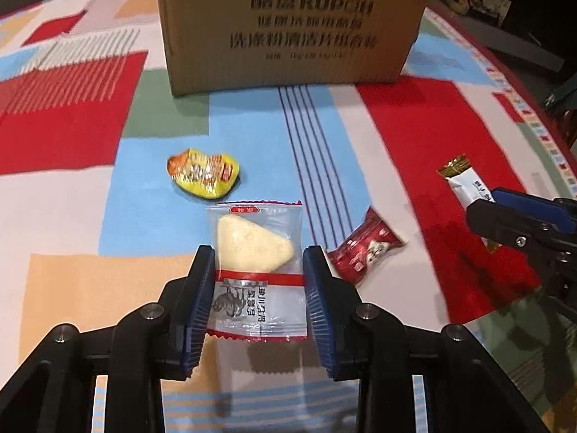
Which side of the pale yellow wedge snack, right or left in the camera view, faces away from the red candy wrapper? left
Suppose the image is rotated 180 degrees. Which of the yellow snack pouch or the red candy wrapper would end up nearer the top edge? the red candy wrapper
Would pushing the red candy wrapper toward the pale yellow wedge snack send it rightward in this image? no
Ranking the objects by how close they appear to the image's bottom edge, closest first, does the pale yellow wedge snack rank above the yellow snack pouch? yes
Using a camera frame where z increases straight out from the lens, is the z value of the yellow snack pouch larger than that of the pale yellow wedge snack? yes
